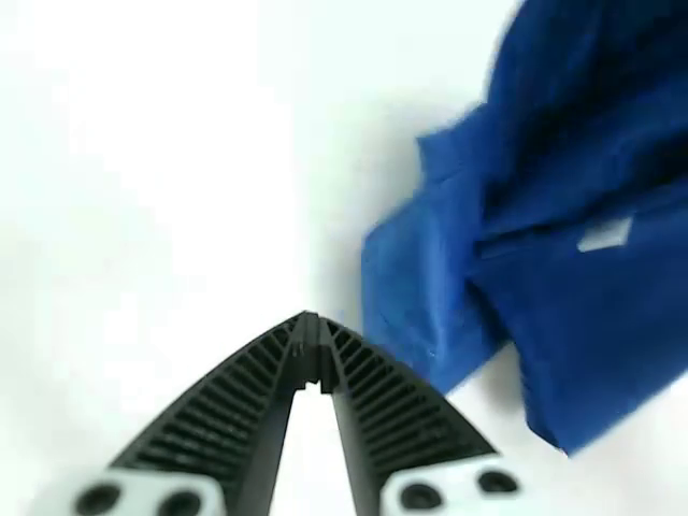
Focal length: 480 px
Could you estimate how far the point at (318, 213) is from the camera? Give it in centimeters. Looks like 23 centimeters.
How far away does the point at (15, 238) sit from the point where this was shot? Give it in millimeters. Approximately 242 millimeters.
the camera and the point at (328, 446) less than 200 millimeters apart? no
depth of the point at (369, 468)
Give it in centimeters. 8 centimeters from the camera.
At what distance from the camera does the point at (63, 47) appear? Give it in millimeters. Roughly 230 millimeters from the viewpoint.
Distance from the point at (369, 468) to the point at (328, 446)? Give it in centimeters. Straight line: 17 centimeters.
